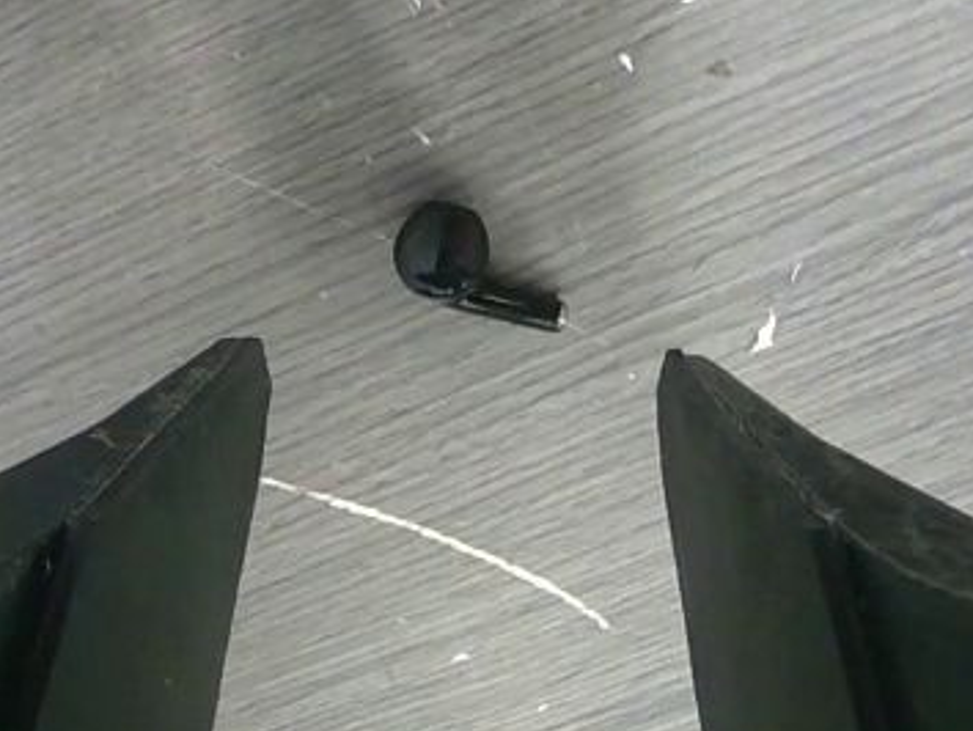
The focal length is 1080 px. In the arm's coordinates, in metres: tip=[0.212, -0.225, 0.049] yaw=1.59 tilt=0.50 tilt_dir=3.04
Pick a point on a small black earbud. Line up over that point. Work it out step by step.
Small black earbud: pixel (446, 245)
Where the gripper would land: (448, 285)
Offset right in the image ~ -0.001 m
Offset up in the image ~ 0.007 m
Image right, in the arm's axes = (cos(yaw), sin(yaw)) = (cos(1.59), sin(1.59)) = (-0.019, 1.000)
Image up, in the arm's axes = (-sin(yaw), cos(yaw)) = (-1.000, -0.019)
Move = offset right * image right + offset up * image up = -0.001 * (-0.019, 1.000) + 0.007 * (-1.000, -0.019) = (-0.007, -0.001) m
Target = tip + move = (0.212, -0.225) + (-0.007, -0.001) = (0.205, -0.226) m
Distance to move = sqrt((-0.007)**2 + (-0.001)**2) = 0.007 m
Lined up before the move (within 0.02 m)? 0.007 < 0.02, so yes
